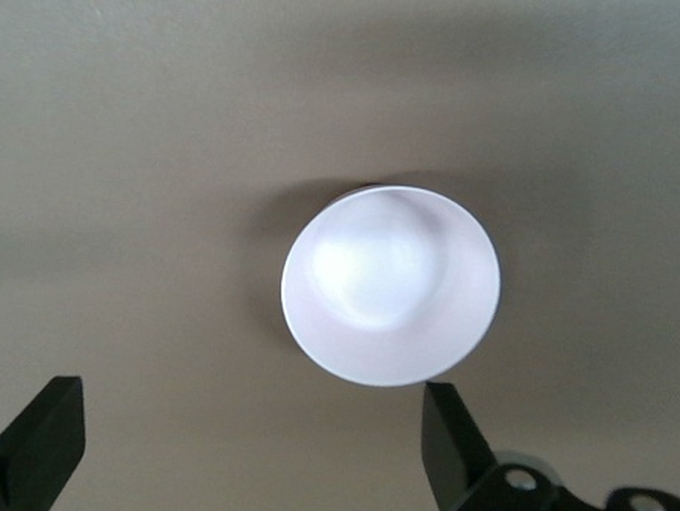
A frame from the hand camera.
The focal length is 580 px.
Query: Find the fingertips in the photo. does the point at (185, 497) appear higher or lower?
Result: lower
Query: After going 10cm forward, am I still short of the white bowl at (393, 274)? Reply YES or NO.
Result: YES
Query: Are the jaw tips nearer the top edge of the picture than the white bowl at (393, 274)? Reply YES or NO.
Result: NO
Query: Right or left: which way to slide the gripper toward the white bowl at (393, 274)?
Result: right
